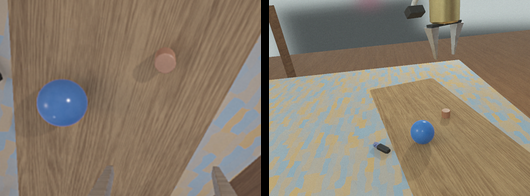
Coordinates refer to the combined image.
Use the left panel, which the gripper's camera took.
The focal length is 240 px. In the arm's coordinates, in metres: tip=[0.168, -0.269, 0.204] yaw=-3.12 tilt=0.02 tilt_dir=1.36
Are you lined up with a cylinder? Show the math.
Cylinder: pixel (165, 60)
Spot straight below the gripper: (163, 61)
Offset right in the picture ≈ 0.002 m
Offset up in the picture ≈ 0.000 m
Picture right, in the arm's axes = (cos(yaw), sin(yaw)) = (cos(-3.12), sin(-3.12)) = (-1.000, -0.022)
Picture up, in the arm's axes = (-sin(yaw), cos(yaw)) = (0.022, -1.000)
Move = offset right × picture right + offset up × picture up = 0.002 × (-1.000, -0.022) + 0.000 × (0.022, -1.000) = (-0.002, 0.000) m
Target = tip + move = (0.168, -0.269) + (-0.002, 0.000) = (0.166, -0.269) m
Distance to move = √((-0.002)² + 0.000²) = 0.002 m
Lined up (within 0.02 m)? 0.002 < 0.02, so yes
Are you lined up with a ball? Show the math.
Ball: pixel (61, 102)
Spot straight below the gripper: (163, 61)
Offset right in the picture ≈ -0.111 m
Offset up in the picture ≈ -0.036 m
Picture right, in the arm's axes = (cos(yaw), sin(yaw)) = (cos(-3.12), sin(-3.12)) = (-1.000, -0.022)
Picture up, in the arm's axes = (-sin(yaw), cos(yaw)) = (0.022, -1.000)
Move = offset right × picture right + offset up × picture up = -0.111 × (-1.000, -0.022) + (-0.036) × (0.022, -1.000) = (0.110, 0.038) m
Target = tip + move = (0.168, -0.269) + (0.110, 0.038) = (0.278, -0.231) m
Distance to move = √(0.110² + 0.038²) = 0.116 m
Lined up (within 0.02 m)? 0.116 ≥ 0.02, so no
